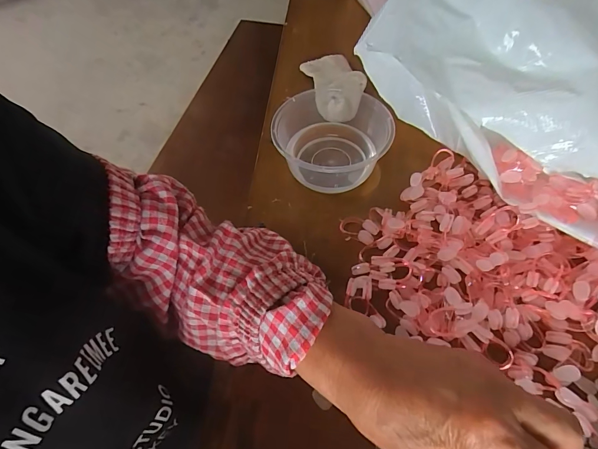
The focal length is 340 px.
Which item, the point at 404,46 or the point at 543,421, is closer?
the point at 543,421

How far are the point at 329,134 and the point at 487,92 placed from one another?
0.525 ft

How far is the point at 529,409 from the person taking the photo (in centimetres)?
16.4

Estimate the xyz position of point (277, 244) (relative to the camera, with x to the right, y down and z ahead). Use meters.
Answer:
(-0.018, 0.017, 0.290)

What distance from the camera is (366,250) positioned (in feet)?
1.067

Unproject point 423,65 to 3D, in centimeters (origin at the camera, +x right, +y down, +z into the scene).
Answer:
(9.8, -12.6, 26.9)

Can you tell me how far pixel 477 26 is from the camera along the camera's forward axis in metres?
0.271

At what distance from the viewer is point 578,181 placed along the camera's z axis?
29.6 centimetres

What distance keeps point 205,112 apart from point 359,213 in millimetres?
603

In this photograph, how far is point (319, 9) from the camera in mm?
543

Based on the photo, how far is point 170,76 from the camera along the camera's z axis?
169.3cm

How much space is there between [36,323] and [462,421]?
20.7 cm

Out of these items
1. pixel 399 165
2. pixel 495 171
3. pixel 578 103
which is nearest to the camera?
pixel 578 103

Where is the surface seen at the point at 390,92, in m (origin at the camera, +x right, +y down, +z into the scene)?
(0.099, -0.143, 0.369)

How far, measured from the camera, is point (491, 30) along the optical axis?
266 millimetres

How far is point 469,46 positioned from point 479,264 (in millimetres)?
178

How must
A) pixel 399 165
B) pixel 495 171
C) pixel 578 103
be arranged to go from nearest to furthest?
1. pixel 578 103
2. pixel 495 171
3. pixel 399 165

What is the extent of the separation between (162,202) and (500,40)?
292 mm

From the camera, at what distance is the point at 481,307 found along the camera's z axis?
0.879ft

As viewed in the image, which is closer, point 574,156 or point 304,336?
point 304,336

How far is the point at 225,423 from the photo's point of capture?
0.258m

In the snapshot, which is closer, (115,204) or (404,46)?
(115,204)

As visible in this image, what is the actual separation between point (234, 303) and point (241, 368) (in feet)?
0.225
